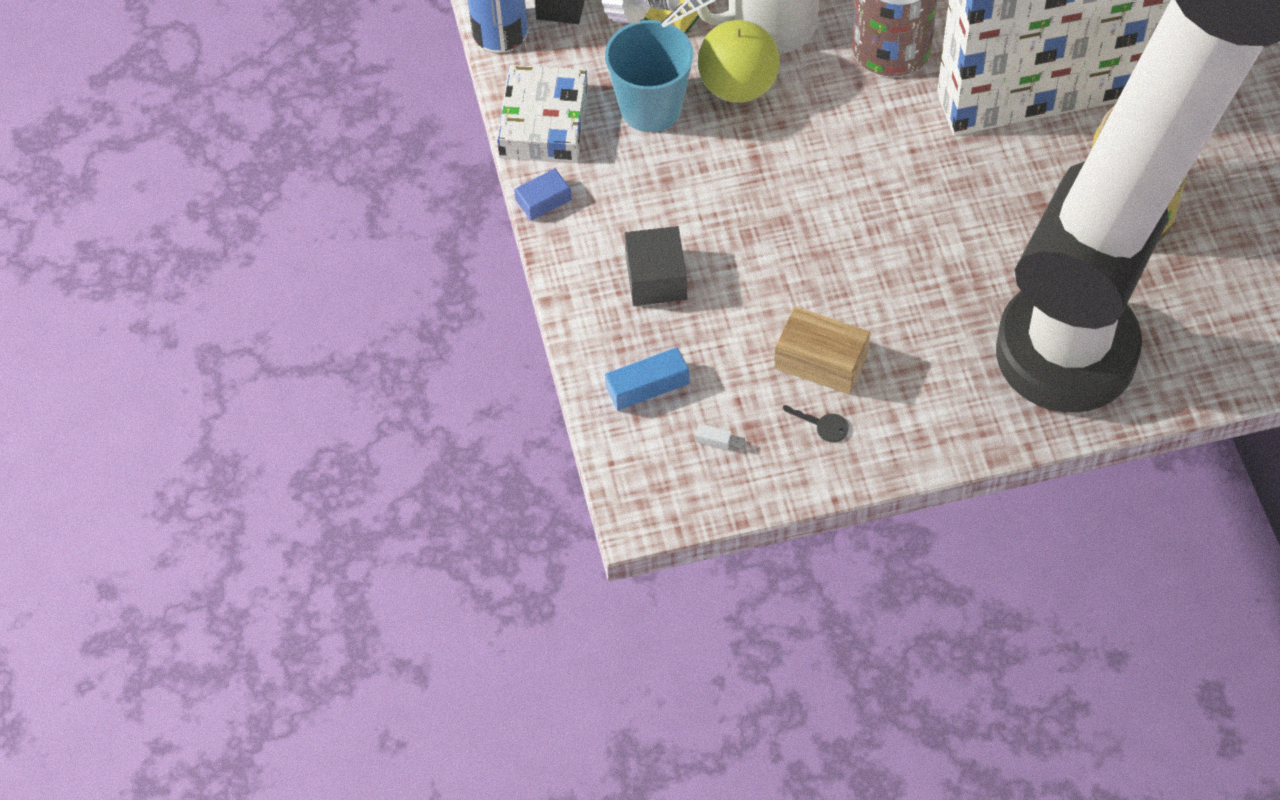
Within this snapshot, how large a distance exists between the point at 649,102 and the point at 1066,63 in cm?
37.1

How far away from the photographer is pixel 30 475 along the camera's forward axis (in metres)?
2.953

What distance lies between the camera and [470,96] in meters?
3.248

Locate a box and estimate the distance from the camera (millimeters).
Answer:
[542, 114], 2162 millimeters

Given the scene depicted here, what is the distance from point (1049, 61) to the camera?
2.112m

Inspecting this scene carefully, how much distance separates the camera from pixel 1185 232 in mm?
2112

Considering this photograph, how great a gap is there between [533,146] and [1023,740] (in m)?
1.004

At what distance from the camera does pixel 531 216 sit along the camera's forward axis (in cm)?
212.9

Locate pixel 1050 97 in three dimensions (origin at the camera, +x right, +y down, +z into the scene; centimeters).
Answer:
(37.0, -27.3, 215.8)

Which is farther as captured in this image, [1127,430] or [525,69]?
[525,69]

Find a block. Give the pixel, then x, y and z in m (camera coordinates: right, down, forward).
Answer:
(542, 194), at (-0.087, -0.183, 2.126)

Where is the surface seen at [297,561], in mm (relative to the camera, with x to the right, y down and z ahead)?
(-412, 194, 2881)

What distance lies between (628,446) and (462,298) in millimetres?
1099

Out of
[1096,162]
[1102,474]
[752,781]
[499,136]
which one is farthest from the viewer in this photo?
[1102,474]

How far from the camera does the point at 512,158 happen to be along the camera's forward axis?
217.1cm

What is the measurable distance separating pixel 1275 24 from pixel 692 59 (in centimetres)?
68.8

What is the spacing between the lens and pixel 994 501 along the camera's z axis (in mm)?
2901

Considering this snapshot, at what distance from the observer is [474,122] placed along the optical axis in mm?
3225

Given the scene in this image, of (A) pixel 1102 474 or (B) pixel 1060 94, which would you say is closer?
(B) pixel 1060 94
